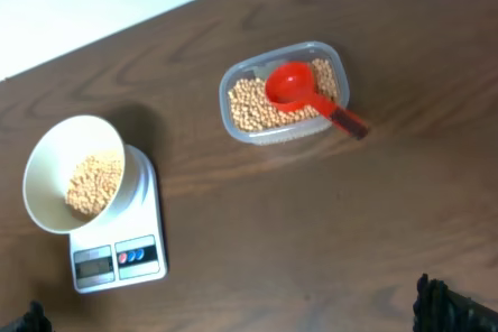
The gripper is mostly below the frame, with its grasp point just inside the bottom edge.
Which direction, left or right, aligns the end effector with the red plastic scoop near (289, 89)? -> Right.
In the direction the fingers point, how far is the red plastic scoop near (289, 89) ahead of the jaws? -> 42.1 cm.
